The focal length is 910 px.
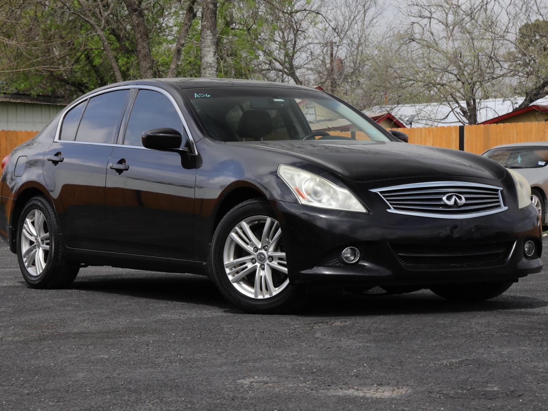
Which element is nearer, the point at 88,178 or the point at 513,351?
the point at 513,351

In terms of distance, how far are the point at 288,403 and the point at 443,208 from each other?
92.9 inches

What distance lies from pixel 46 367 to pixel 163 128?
94.7 inches

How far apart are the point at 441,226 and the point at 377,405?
2.16 meters

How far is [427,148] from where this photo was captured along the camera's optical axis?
6522 millimetres

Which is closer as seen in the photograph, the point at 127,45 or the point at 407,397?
the point at 407,397

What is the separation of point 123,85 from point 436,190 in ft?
9.92

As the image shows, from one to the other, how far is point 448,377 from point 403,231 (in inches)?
62.8

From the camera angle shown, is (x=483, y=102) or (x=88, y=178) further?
(x=483, y=102)

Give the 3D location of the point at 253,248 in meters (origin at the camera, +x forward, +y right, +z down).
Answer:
(5.72, -0.13, 0.27)

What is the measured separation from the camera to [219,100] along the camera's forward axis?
266 inches

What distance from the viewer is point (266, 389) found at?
3771mm

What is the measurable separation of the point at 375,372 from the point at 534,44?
3713 cm

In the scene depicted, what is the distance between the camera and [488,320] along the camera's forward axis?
17.8ft

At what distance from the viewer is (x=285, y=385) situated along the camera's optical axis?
384cm

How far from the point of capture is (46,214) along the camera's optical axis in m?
7.62

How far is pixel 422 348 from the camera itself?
4560 mm

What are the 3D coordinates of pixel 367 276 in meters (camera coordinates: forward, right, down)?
(5.43, 0.56, 0.43)

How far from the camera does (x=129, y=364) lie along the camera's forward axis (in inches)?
170

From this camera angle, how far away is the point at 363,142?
667cm

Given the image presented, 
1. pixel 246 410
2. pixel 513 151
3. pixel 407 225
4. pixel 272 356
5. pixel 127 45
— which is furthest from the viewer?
pixel 127 45

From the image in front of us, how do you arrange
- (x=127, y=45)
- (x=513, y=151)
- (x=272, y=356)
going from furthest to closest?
(x=127, y=45) → (x=513, y=151) → (x=272, y=356)

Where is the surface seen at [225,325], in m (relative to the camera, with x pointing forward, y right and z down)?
(5.35, -0.28, 0.71)
